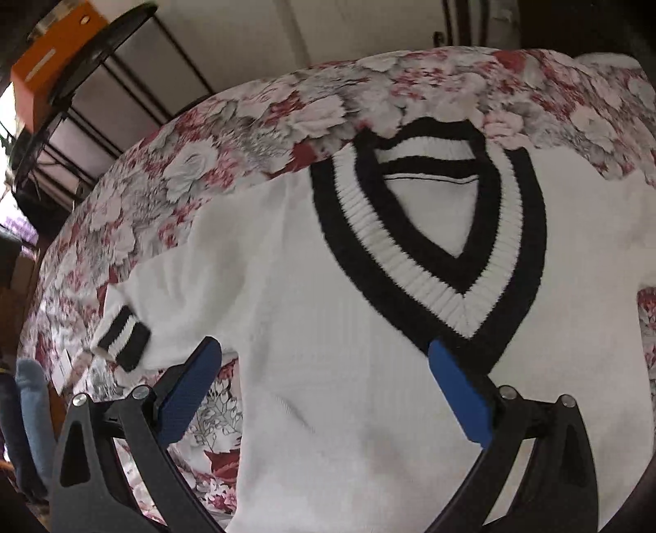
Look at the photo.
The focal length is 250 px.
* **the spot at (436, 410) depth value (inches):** 4.9
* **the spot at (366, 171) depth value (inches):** 7.7
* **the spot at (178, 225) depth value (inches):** 10.0
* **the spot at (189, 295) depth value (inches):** 8.6
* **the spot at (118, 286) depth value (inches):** 9.8
